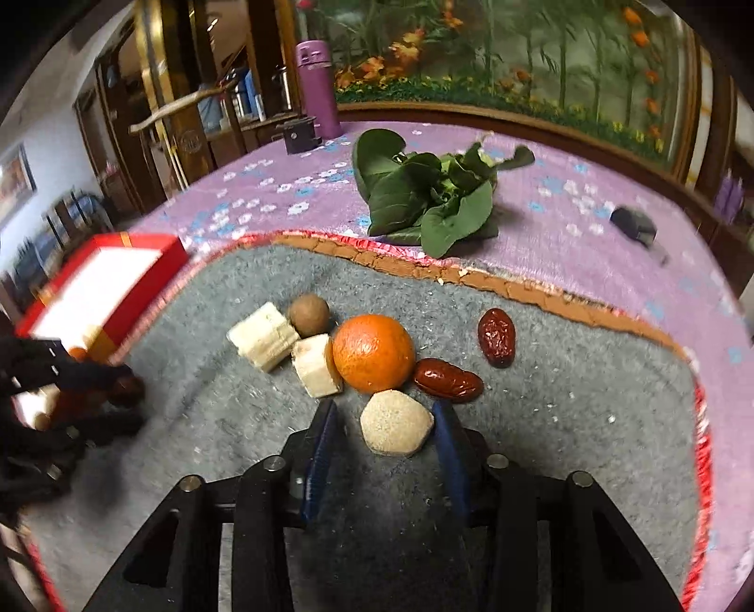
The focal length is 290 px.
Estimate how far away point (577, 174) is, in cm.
32.2
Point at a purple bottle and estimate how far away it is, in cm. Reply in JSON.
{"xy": [323, 98], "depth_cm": 41.3}
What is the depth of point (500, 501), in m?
0.06
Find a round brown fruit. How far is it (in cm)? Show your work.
Pixel: (307, 313)
Opposite edges: (290, 319), (329, 309)
Apparent size = sqrt((329 - 290)**2 + (319 - 309)**2) = 40 px
Actual size ~ 2.1 cm
Distance from the camera = focal length * actual size / apparent size = 290 * 2.1 / 40 = 15.2 cm
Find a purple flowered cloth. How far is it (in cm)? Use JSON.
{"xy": [556, 205], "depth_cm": 25.7}
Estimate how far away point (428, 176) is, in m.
0.19
